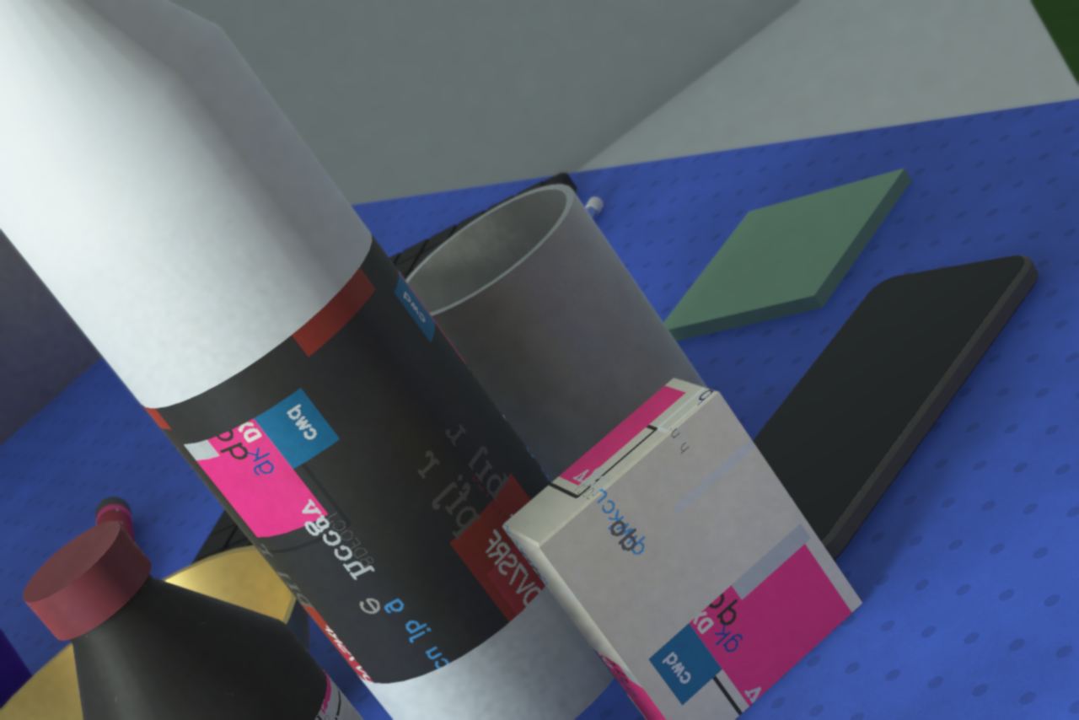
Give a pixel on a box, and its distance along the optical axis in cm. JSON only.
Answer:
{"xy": [684, 559], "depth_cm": 61.3}

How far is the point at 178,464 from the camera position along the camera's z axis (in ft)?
3.73

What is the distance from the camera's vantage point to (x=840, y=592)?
0.63 metres

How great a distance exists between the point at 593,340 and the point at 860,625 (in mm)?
160

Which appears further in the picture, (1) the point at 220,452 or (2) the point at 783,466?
(2) the point at 783,466

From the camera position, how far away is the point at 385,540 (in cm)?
65.2

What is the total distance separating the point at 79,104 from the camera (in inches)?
23.79

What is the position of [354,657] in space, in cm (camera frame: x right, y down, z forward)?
(-5.8, 9.4, 68.4)

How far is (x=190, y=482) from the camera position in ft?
3.61

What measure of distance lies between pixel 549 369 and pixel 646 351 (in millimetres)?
38

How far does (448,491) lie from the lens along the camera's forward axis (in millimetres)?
655

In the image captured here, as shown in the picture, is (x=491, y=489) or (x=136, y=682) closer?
(x=136, y=682)

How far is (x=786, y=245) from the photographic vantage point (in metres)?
0.88

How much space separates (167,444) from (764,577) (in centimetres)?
61.6

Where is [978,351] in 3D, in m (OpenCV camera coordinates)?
(0.145, -0.003, 0.716)

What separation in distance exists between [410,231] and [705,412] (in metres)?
0.65

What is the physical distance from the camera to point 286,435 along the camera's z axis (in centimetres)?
63.8

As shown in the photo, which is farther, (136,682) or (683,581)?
(683,581)
